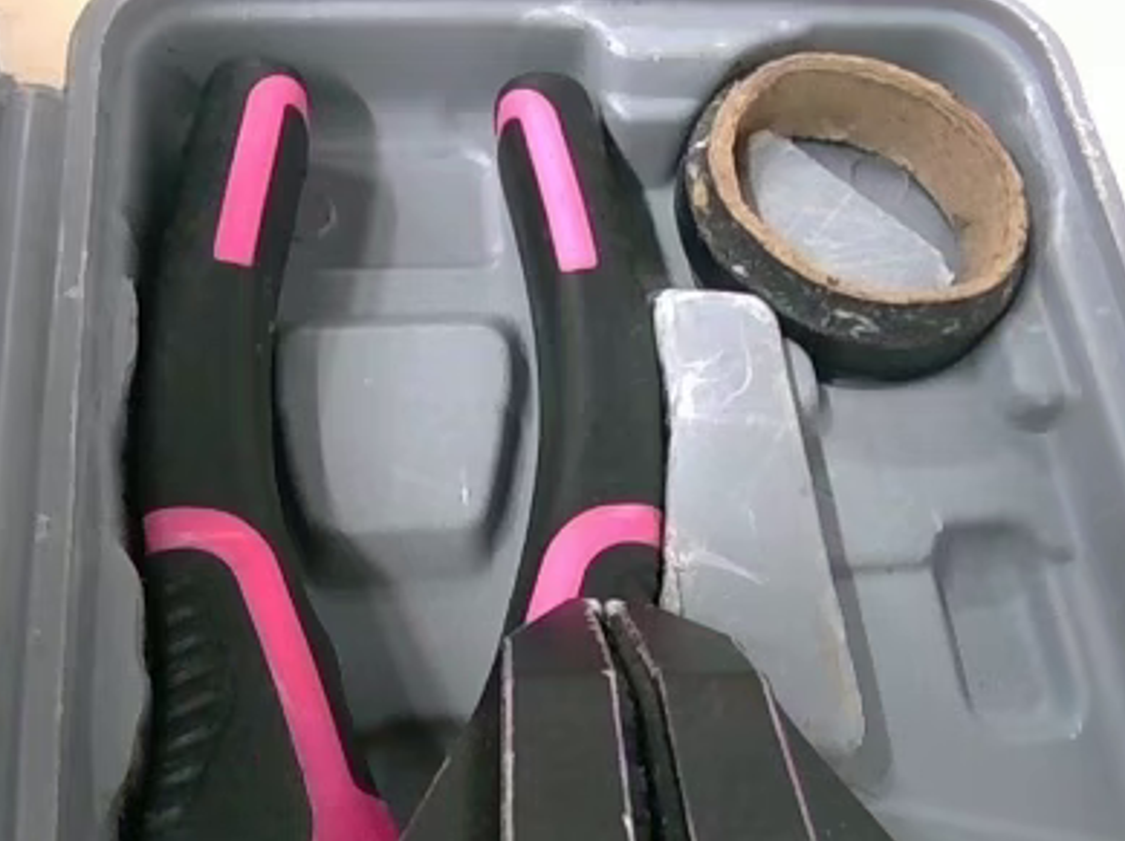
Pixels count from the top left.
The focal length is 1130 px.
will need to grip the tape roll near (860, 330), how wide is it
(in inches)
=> About 1.6in.
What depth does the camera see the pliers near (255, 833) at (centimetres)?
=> Estimated at 9.0cm.
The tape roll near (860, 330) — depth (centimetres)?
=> Approximately 12.4cm.
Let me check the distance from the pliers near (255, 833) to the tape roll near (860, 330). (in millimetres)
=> 83mm
